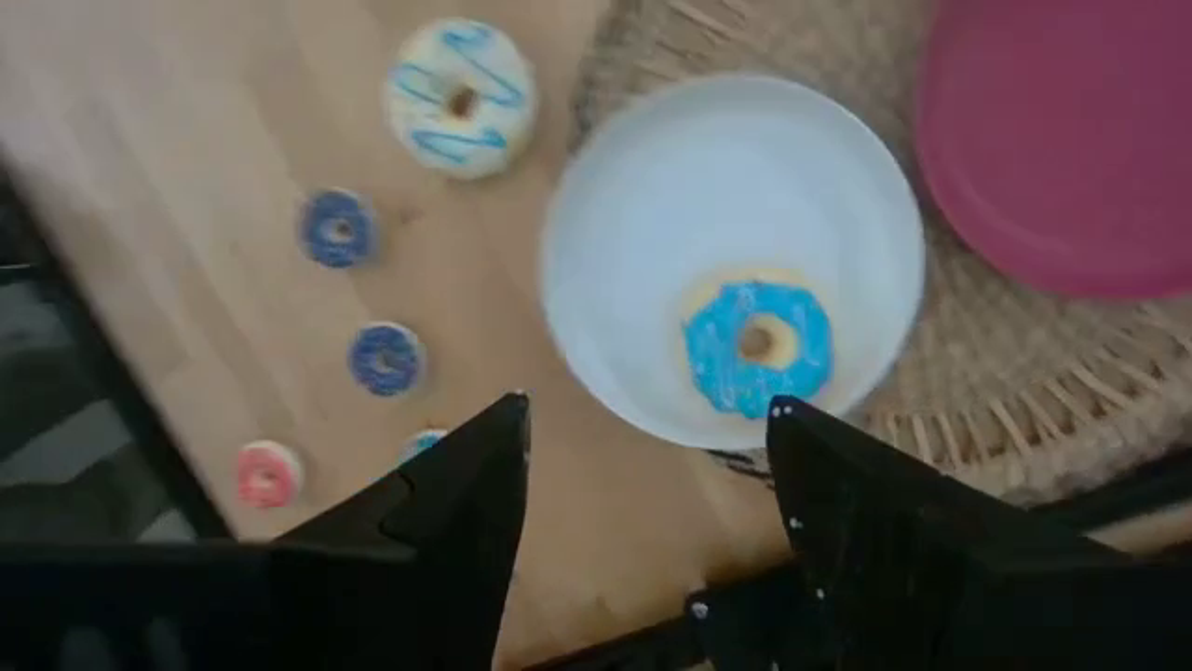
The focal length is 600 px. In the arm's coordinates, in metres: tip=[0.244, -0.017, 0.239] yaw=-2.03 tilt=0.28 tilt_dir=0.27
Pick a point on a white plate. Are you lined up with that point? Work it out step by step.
White plate: at (634, 222)
Spot straight below the gripper: (695, 304)
Gap right in the picture ≈ -0.035 m
Gap up in the picture ≈ 0.045 m
Picture right, in the arm's axes = (cos(yaw), sin(yaw)) = (cos(-2.03), sin(-2.03)) = (-0.443, -0.896)
Picture up, in the arm's axes = (-sin(yaw), cos(yaw)) = (0.896, -0.443)
Move = gap right × picture right + gap up × picture up = -0.035 × (-0.443, -0.896) + 0.045 × (0.896, -0.443) = (0.056, 0.011) m
Goal = tip + move = (0.244, -0.017) + (0.056, 0.011) = (0.300, -0.006) m
Distance to move = √(0.056² + 0.011²) = 0.057 m
Lined up (within 0.02 m)? 0.057 ≥ 0.02, so no
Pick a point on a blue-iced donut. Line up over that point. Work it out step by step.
Blue-iced donut: at (757, 349)
Spot straight below the gripper: (695, 304)
Gap right in the picture ≈ 0.033 m
Gap up in the picture ≈ -0.021 m
Picture right, in the arm's axes = (cos(yaw), sin(yaw)) = (cos(-2.03), sin(-2.03)) = (-0.443, -0.896)
Picture up, in the arm's axes = (-sin(yaw), cos(yaw)) = (0.896, -0.443)
Move = gap right × picture right + gap up × picture up = 0.033 × (-0.443, -0.896) + (-0.021) × (0.896, -0.443) = (-0.033, -0.020) m
Goal = tip + move = (0.244, -0.017) + (-0.033, -0.020) = (0.211, -0.037) m
Distance to move = √((-0.033)² + (-0.020)²) = 0.039 m
Lined up to begin with (within 0.02 m)? 0.039 ≥ 0.02, so no
